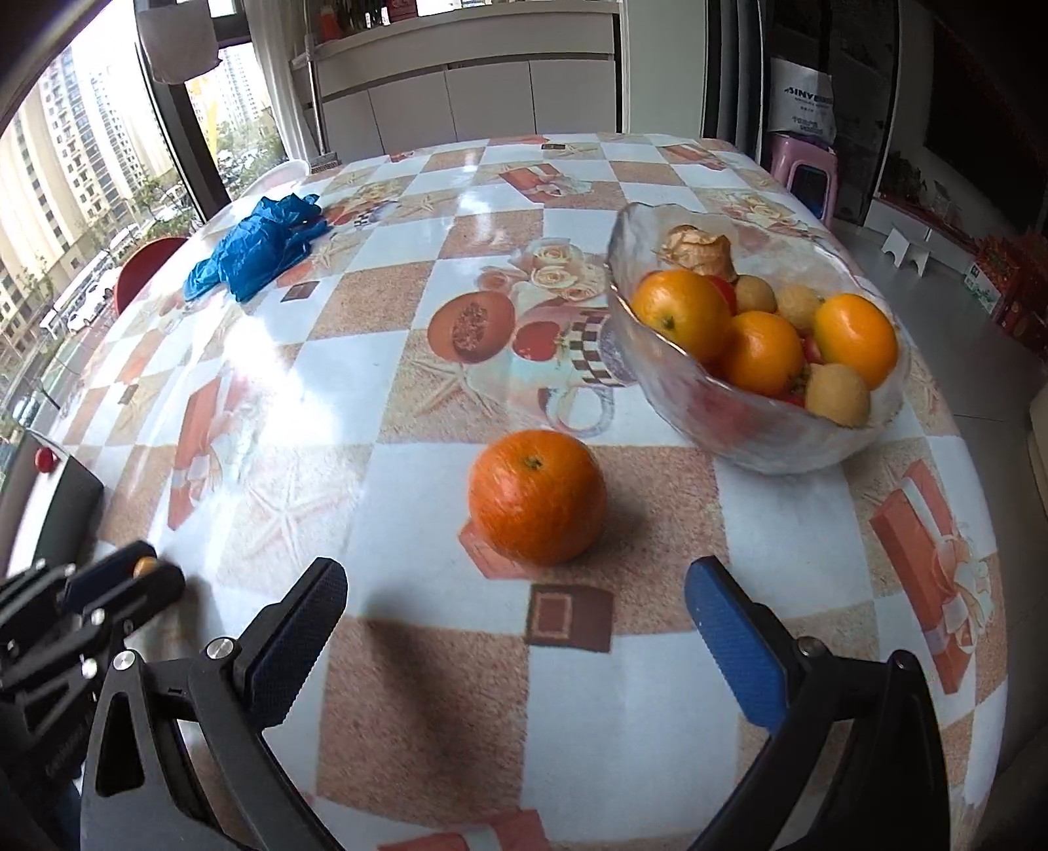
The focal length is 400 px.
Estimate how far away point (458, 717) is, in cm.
9.6
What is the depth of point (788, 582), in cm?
10.5
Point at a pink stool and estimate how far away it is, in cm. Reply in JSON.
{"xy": [802, 167], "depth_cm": 88.7}
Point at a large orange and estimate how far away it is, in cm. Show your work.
Location: (536, 486)
Opposite edges: (468, 497), (606, 497)
Apparent size = 606 - 468 = 138 px
Actual size ≈ 3.7 cm
Depth = focal length · actual size / apparent size = 400 · 3.7 / 138 = 10.7 cm
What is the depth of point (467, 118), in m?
1.057
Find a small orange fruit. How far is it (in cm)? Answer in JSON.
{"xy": [678, 302], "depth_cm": 10.7}
